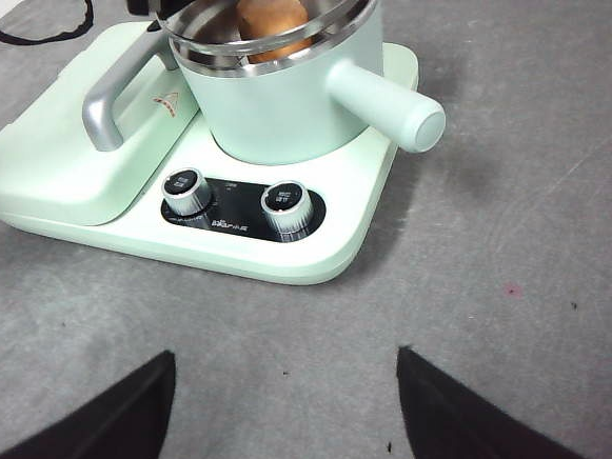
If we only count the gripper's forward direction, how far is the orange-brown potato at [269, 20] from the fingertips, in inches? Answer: Around 10.9 inches forward.
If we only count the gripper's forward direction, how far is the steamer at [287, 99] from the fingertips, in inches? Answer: Around 9.3 inches forward.
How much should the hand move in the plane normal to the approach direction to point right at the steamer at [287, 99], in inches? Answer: Go 0.1 inches right and 2.0 inches up.
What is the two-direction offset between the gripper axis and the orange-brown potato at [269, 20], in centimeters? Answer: Move 1.1 centimeters left and 10.3 centimeters up.
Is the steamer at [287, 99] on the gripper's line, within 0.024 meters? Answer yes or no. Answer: No
